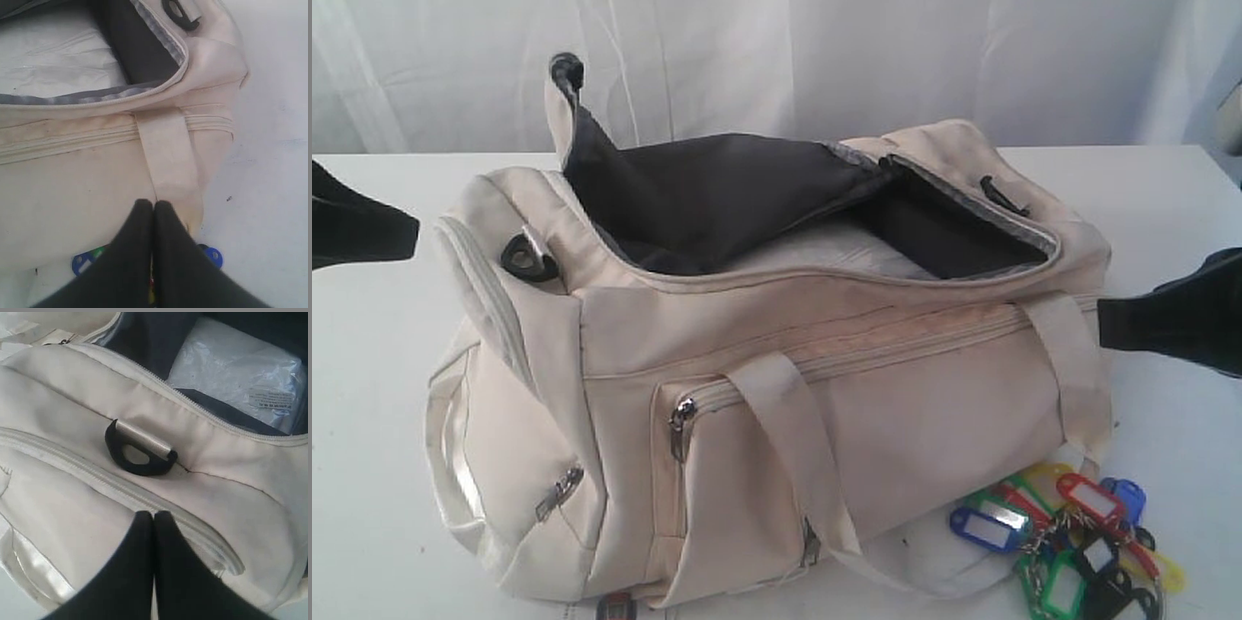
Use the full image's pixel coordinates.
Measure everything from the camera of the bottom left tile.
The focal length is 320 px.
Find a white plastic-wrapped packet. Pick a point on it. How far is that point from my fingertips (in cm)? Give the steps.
Where the fingertips would meet: pixel (153, 534), depth ≈ 12.0 cm
White plastic-wrapped packet: pixel (237, 371), depth ≈ 42.7 cm
Forward = object depth - fingertip depth = 42.7 - 12.0 = 30.7 cm
Right of the fingertips ≈ 11.5 cm
Down from the fingertips ≈ -13.4 cm
Straight-line distance = √(forward² + right² + down²) = √(30.7² + 11.5² + (-13.4)²) = 35.4 cm
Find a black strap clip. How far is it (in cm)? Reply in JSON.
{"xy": [136, 454], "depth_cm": 20.2}
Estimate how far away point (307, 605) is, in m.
0.351
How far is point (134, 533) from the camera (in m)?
0.096
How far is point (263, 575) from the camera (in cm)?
19.2
